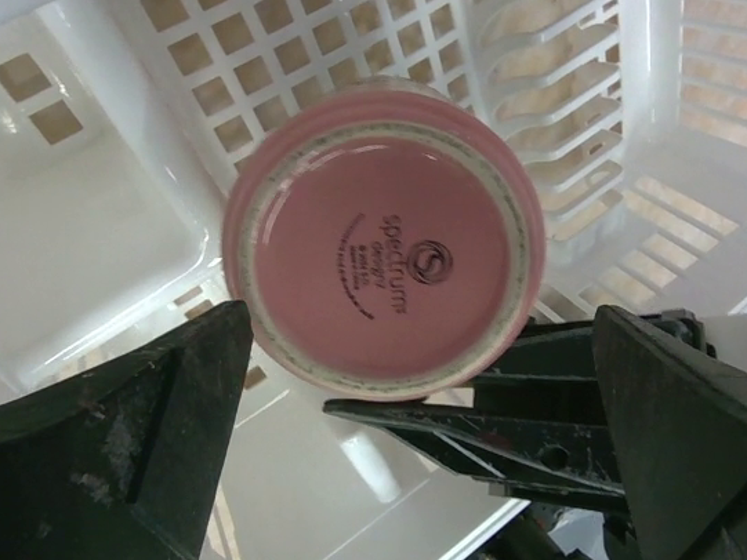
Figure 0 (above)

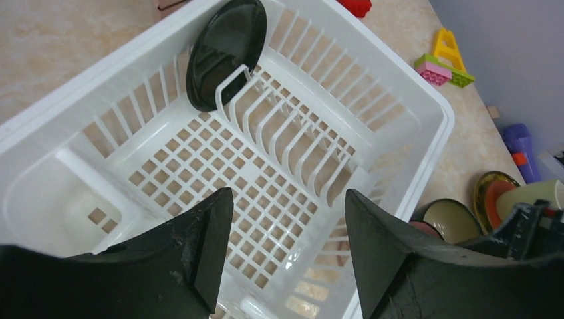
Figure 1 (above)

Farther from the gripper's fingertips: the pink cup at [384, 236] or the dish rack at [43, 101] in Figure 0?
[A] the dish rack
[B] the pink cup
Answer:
[A]
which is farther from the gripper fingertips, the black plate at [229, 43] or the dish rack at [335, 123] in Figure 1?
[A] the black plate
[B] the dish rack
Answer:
[B]
